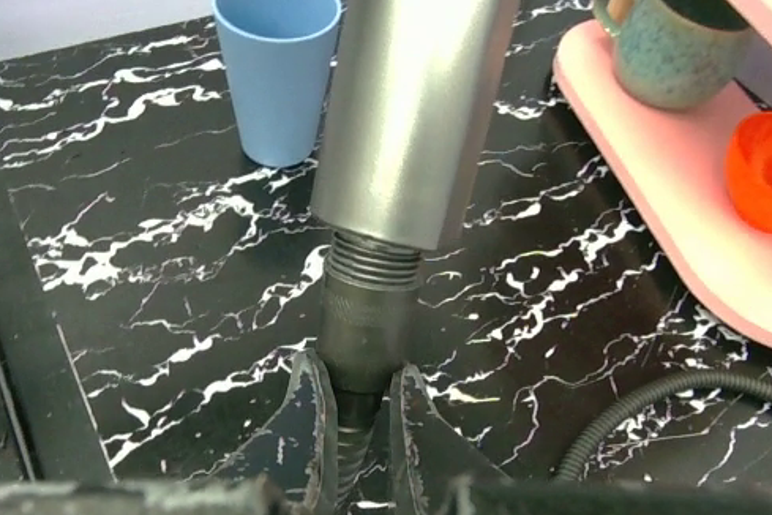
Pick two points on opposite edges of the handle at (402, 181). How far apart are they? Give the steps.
Physical span ≈ 3.0 cm
Endpoints: (319, 158), (469, 200)
Span in the image = √((469 - 319)² + (200 - 158)²) = 156 px
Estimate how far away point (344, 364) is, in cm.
13.1
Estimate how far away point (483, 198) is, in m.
0.517
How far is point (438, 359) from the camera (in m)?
0.426
